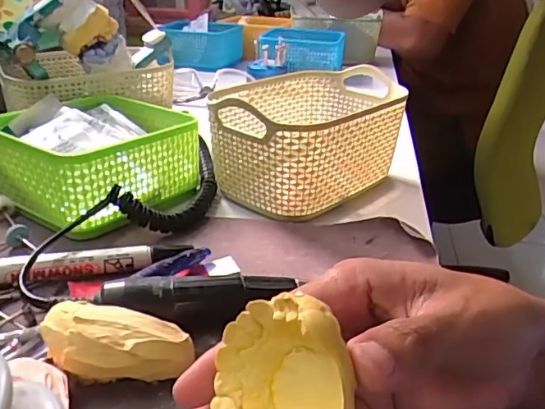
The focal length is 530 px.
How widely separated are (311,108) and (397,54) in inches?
27.00

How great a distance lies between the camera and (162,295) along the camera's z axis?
10.73 inches

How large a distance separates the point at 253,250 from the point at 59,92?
0.25 metres

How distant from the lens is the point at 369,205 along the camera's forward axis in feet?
1.47

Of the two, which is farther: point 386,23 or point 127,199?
point 386,23

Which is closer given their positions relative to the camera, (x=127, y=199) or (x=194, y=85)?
(x=127, y=199)

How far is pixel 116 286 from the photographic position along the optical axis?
275 mm

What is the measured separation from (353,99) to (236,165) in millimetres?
160

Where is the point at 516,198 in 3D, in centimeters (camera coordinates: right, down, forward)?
(55.6, -1.4, 120.7)

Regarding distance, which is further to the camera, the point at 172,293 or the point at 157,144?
the point at 157,144

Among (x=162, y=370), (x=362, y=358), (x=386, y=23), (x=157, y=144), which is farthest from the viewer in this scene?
(x=386, y=23)

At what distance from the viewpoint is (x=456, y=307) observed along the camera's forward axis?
19.4 cm

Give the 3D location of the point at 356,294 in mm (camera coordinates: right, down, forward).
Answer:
(34, 36, 214)

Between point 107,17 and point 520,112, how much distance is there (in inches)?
35.60

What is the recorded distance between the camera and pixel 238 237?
0.39m

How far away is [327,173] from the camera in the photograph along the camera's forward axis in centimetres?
40.0

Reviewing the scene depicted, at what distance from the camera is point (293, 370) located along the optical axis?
0.17 m

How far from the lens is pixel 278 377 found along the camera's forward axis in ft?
0.58

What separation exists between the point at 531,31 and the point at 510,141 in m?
0.23

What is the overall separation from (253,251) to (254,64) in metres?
0.46

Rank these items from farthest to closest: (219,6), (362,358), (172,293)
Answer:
(219,6) → (172,293) → (362,358)

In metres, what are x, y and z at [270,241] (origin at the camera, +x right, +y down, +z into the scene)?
(-0.001, 0.027, 0.384)

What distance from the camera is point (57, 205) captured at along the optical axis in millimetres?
372
